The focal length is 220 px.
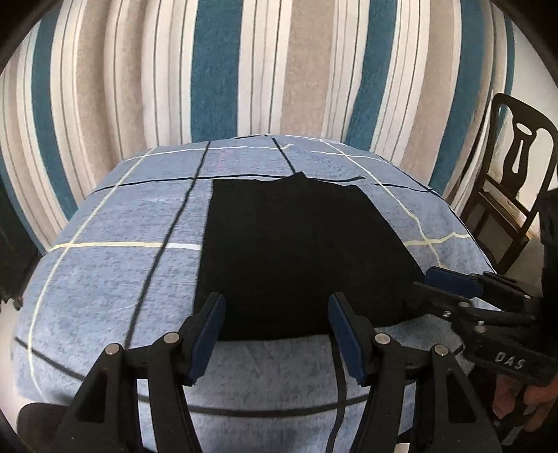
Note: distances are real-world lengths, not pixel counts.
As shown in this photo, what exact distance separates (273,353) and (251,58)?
2.029 ft

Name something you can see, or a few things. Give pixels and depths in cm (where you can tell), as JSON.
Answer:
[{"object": "blue checked cloth", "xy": [115, 278], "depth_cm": 16.8}, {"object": "black pants", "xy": [296, 254], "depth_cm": 19.8}, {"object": "dark wooden chair", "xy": [513, 174]}]

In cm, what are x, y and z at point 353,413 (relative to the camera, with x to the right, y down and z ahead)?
(5.8, 12.9, 11.4)

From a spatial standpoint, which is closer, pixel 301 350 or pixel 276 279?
pixel 301 350

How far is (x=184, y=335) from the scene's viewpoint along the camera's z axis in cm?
7.6

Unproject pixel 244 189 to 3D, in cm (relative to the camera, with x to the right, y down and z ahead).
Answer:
(-4.0, -6.6, 27.4)

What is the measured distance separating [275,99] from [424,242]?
54.3cm

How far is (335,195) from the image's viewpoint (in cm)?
27.6

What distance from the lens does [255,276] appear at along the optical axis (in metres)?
0.177

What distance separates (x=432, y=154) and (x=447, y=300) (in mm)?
772

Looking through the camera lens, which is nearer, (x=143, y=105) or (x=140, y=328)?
(x=140, y=328)

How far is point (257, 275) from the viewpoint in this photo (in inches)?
7.01

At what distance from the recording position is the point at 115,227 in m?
0.222

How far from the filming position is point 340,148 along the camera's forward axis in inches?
20.47

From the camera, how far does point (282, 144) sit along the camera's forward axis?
46.4cm

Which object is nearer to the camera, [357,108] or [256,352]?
[256,352]

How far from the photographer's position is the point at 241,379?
0.411 ft

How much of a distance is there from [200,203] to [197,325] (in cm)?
21.1
